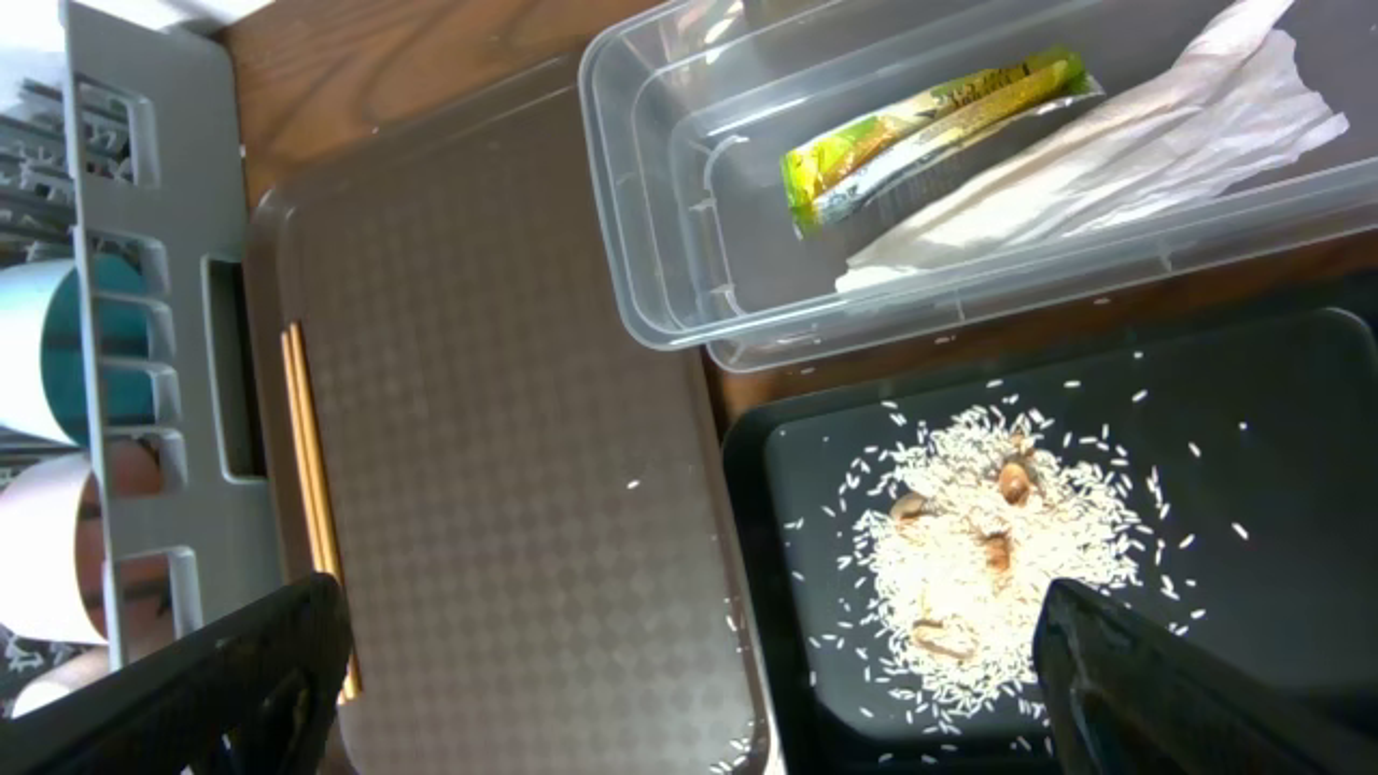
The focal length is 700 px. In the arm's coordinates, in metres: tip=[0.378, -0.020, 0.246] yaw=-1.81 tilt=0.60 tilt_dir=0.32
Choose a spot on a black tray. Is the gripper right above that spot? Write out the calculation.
Black tray: pixel (1264, 364)
Where the gripper would land: (866, 492)
Gap right in the picture ~ 0.157 m
Gap up in the picture ~ 0.056 m
Picture right, in the arm's axes = (cos(yaw), sin(yaw)) = (cos(-1.81), sin(-1.81)) = (-0.237, -0.972)
Picture up, in the arm's axes = (-sin(yaw), cos(yaw)) = (0.972, -0.237)
Move = gap right * picture right + gap up * picture up = 0.157 * (-0.237, -0.972) + 0.056 * (0.972, -0.237) = (0.017, -0.166) m
Goal = tip + move = (0.378, -0.020) + (0.017, -0.166) = (0.395, -0.186) m
Length of the move = sqrt(0.017**2 + (-0.166)**2) = 0.167 m
Lined up (within 0.02 m)? 0.167 >= 0.02, so no
